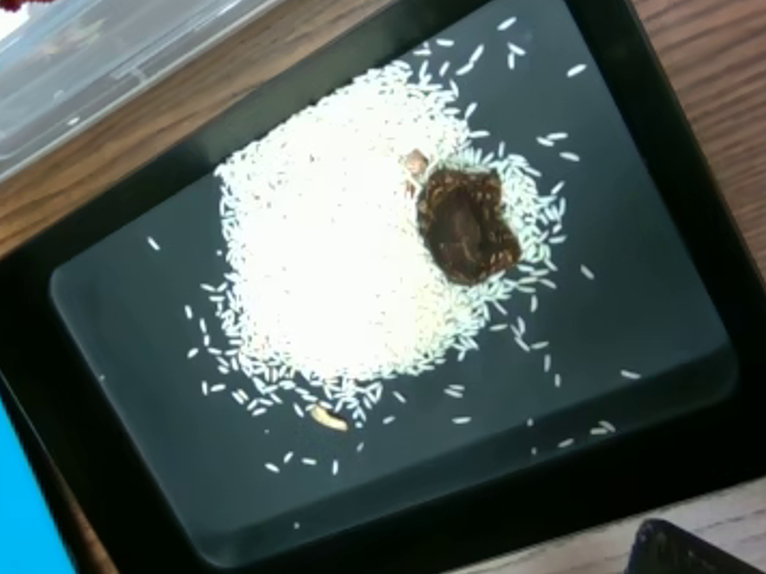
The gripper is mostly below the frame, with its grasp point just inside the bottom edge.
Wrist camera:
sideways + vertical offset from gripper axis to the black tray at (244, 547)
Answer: It's 0.9 inches left and 6.8 inches down in the gripper's frame.
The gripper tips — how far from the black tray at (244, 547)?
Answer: I'd put it at 9.9 inches.
